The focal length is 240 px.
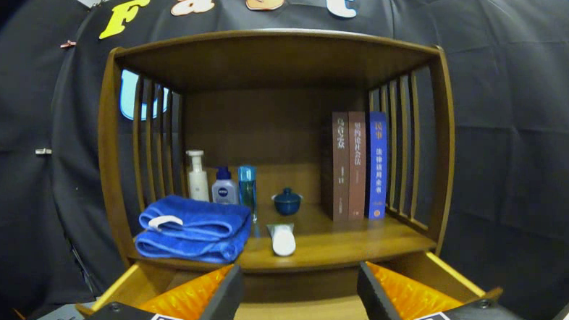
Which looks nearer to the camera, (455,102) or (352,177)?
(352,177)

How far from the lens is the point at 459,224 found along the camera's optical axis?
726 mm

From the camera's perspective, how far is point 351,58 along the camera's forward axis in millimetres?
378

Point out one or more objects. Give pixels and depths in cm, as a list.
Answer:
- white pump bottle (196,176): 51.5 cm
- folded blue towel (194,229): 34.1 cm
- small blue-capped bottle (224,187): 54.0 cm
- little blue lidded pot (287,200): 53.8 cm
- cabinet (272,58): 38.8 cm

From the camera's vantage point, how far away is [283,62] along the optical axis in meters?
0.415

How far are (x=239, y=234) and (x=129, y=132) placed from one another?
862mm

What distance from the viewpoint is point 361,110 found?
0.656 metres

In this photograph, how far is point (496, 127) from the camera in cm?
58.0

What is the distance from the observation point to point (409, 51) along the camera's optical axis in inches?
12.28

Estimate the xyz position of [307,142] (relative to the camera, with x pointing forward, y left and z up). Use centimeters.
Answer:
(65.3, -6.2, 5.4)

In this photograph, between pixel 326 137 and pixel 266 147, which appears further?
pixel 266 147

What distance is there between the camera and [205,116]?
63.7cm

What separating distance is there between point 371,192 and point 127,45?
132.8 centimetres

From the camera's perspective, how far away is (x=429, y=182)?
0.876 m

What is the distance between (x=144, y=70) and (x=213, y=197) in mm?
365

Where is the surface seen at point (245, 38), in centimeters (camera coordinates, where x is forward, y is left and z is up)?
(29.7, 5.9, 20.2)

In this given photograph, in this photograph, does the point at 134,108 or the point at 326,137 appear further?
the point at 326,137

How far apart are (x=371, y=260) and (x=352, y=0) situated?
1.403 meters
